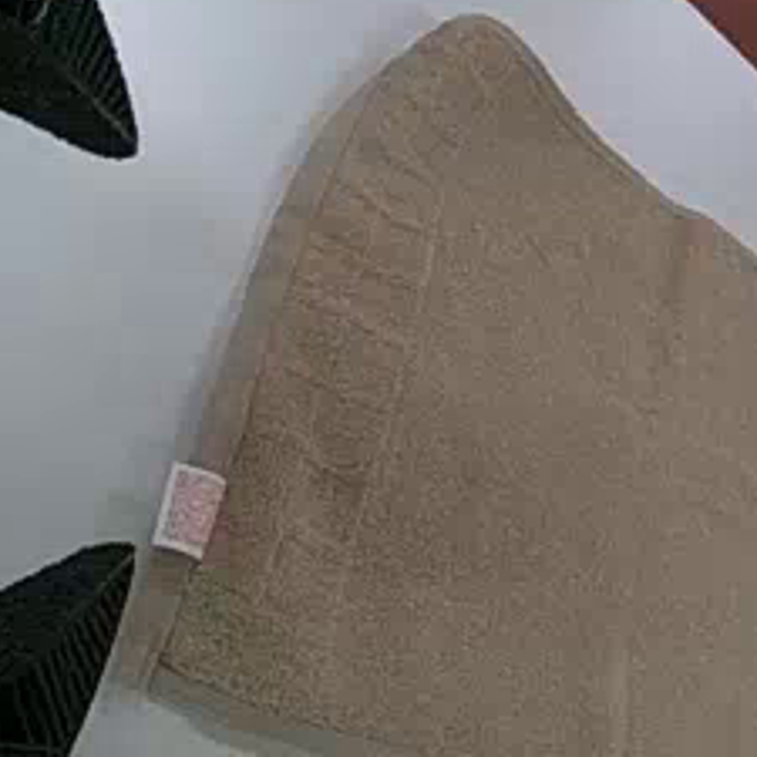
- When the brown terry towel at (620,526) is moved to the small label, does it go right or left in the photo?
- Left
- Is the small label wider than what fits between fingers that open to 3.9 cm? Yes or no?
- No
